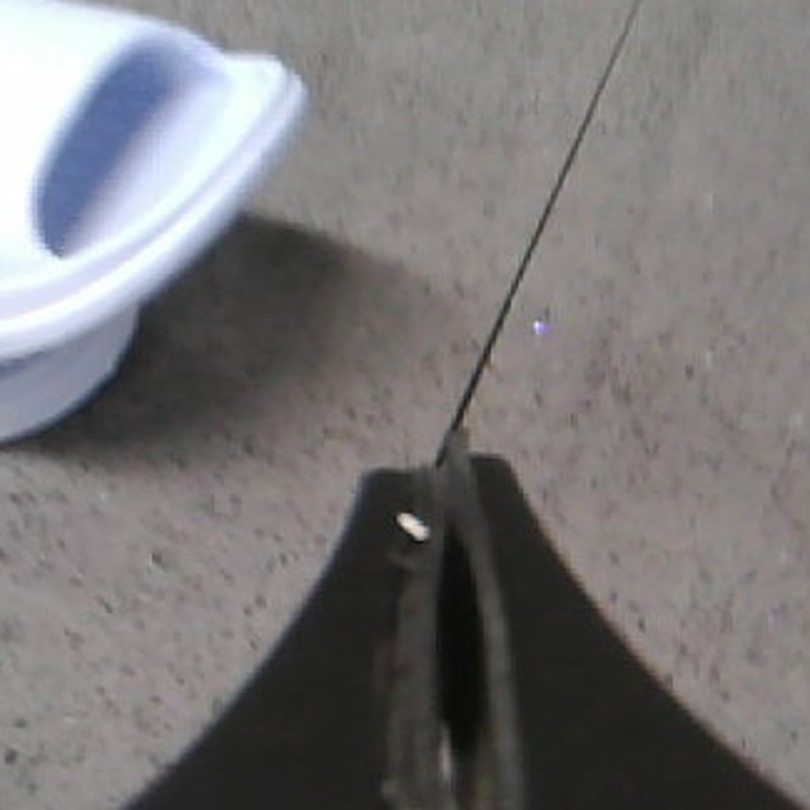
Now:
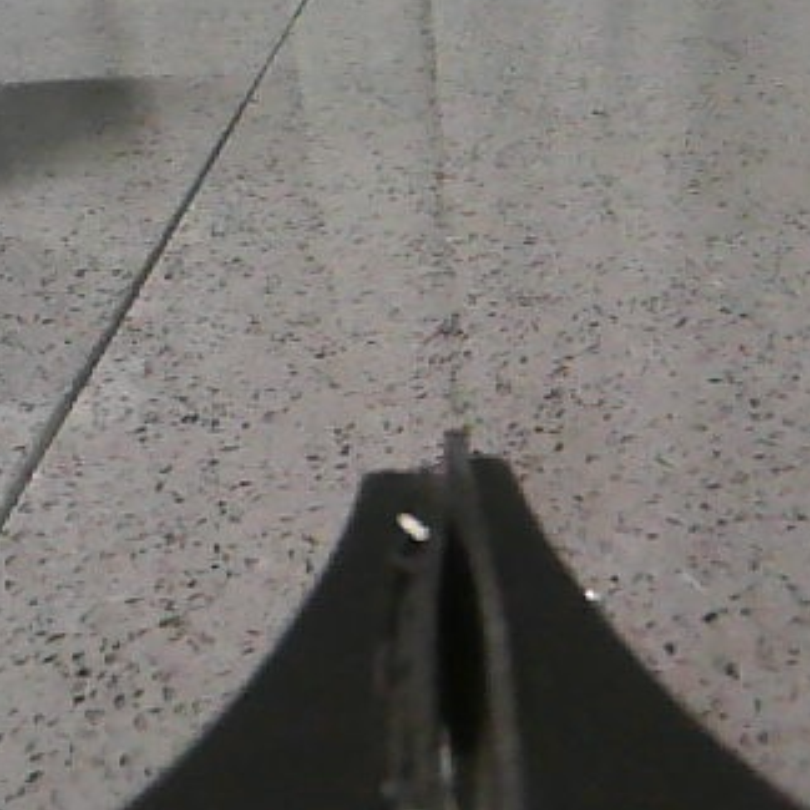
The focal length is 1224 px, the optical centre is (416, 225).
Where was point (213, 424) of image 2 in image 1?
out of view
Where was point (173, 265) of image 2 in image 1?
hidden
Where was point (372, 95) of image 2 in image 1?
[627, 412]
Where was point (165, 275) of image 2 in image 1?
hidden
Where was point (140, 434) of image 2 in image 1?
out of view
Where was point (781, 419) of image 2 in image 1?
out of view
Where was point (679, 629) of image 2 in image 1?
out of view
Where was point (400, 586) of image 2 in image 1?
on the gripper
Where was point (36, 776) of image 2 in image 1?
out of view
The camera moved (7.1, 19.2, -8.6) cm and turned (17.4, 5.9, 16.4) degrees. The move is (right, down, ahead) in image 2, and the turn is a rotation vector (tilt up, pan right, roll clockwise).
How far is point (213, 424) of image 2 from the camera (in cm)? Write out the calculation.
In image 1: out of view, so can't triangulate
Depth by eye: about 26.7 cm
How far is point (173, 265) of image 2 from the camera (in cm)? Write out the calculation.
In image 1: hidden, so can't triangulate
Depth by eye: about 33.2 cm
